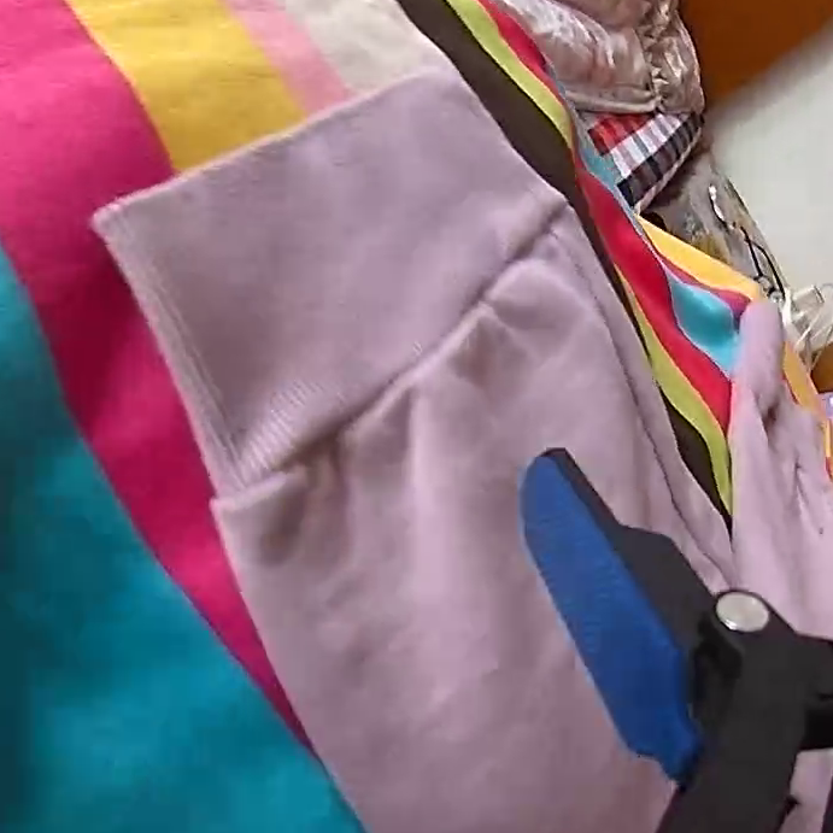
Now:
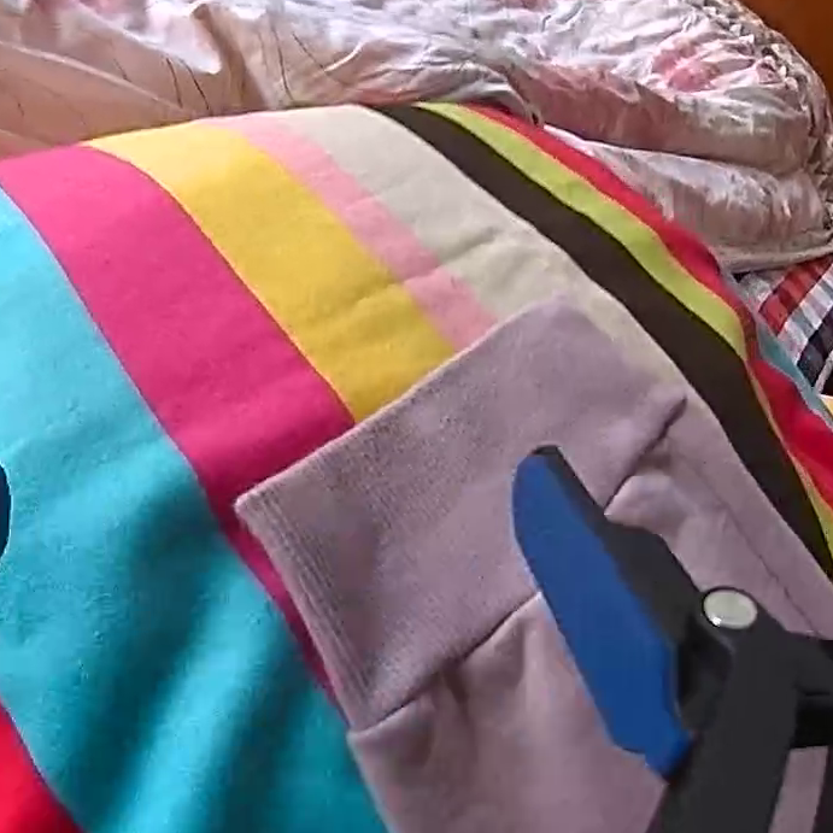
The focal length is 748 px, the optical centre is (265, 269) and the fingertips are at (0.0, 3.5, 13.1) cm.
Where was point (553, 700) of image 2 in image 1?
[441, 482]
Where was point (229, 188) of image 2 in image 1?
out of view
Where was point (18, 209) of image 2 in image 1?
out of view
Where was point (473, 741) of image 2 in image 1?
[350, 520]
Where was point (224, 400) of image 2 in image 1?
out of view
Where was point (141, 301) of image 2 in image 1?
out of view
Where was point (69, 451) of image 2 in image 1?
out of view
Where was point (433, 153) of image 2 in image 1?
out of view
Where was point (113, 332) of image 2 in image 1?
out of view
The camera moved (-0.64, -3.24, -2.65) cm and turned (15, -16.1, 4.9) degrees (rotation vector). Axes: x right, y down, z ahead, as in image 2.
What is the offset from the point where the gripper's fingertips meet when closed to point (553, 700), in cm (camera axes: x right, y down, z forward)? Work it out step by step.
In image 1: (441, 482)
Lens distortion: too large to triangulate
Depth by eye ≈ 13.6 cm
Right of the camera ≈ 6.4 cm
Down from the camera ≈ 9.5 cm
Offset = (right, down, depth) - fingertips = (6.4, 9.5, 13.6) - (0.0, 3.5, 13.1) = (6.4, 6.0, 0.5) cm
Between the fingers? no
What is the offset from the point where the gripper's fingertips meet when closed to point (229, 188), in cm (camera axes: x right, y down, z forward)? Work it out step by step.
In image 1: out of view, so can't triangulate
Depth by eye ≈ 24.9 cm
Right of the camera = (x - centre x) * depth / focal length = (229 - 265) * 24.9 / 748 = -1.2 cm
Down from the camera = (y - centre y) * depth / focal length = (188 - 269) * 24.9 / 748 = -2.7 cm
Offset = (right, down, depth) - fingertips = (-1.2, -2.7, 24.9) - (0.0, 3.5, 13.1) = (-1.2, -6.2, 11.8) cm
Between the fingers? no
